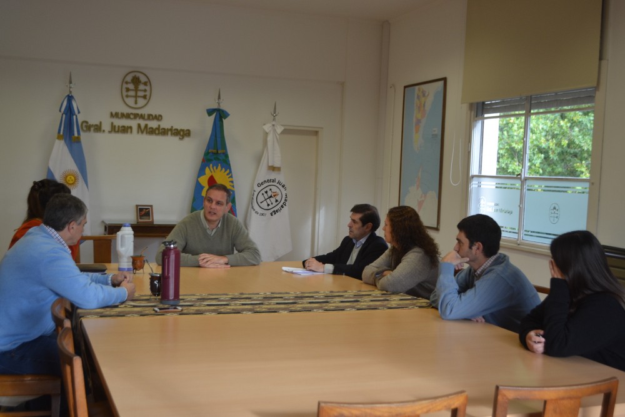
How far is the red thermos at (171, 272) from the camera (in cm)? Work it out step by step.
Edge pixels: (171, 240), (169, 305)
True size across the line of sight ≈ 28.5 cm
Size in the image = √((171 - 169)² + (305 - 240)²) = 65 px
Focal length ≈ 640 px
Distance = focal length × true size / size in the image = 640 × 28.5 / 65 = 280.6 cm
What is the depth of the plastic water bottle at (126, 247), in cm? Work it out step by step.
Edge pixels: (125, 223), (124, 271)
True size across the line of sight ≈ 26.7 cm
Size in the image = √((125 - 124)² + (271 - 223)²) = 48 px
Distance = focal length × true size / size in the image = 640 × 26.7 / 48 = 356.0 cm
